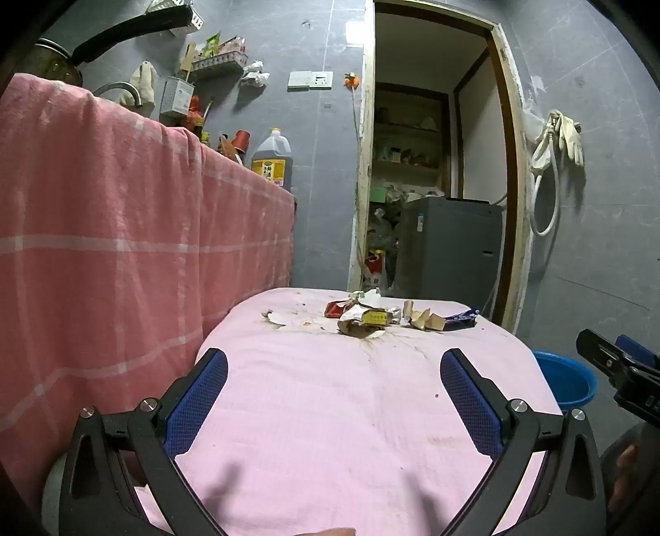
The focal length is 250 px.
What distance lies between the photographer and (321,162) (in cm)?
84.1

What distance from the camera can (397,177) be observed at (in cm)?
205.4

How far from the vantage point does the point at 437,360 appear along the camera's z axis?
0.253 meters

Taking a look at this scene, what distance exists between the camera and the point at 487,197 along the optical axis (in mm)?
1407

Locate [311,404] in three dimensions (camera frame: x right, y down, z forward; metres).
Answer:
(-0.017, 0.106, 0.193)

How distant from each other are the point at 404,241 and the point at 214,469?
1593mm

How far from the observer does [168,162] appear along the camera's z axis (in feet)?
0.653

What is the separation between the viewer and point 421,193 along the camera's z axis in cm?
207.1

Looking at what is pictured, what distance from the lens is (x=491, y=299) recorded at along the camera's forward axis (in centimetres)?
123.4

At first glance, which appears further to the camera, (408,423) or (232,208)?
(232,208)

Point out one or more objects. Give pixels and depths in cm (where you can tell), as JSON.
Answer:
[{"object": "oil jug", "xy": [270, 158], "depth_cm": 76.6}, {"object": "dark blue wrapper", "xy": [461, 319], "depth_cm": 36.3}, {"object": "grey appliance", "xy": [449, 247], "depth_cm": 122.3}, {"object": "pink-covered table", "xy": [330, 412], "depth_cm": 18.5}, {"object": "pink checked cloth", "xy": [103, 230]}, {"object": "small yellow box", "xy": [376, 317], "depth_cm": 32.9}]

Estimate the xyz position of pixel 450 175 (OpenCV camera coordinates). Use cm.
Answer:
(104.0, -89.2, 190.8)

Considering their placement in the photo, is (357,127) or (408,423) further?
(357,127)

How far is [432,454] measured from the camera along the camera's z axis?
13.5cm

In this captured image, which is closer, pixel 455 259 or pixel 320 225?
pixel 320 225

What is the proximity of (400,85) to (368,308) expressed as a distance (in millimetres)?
2425

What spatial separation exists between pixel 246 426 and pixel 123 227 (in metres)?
0.188

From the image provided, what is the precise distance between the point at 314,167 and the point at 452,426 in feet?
2.855
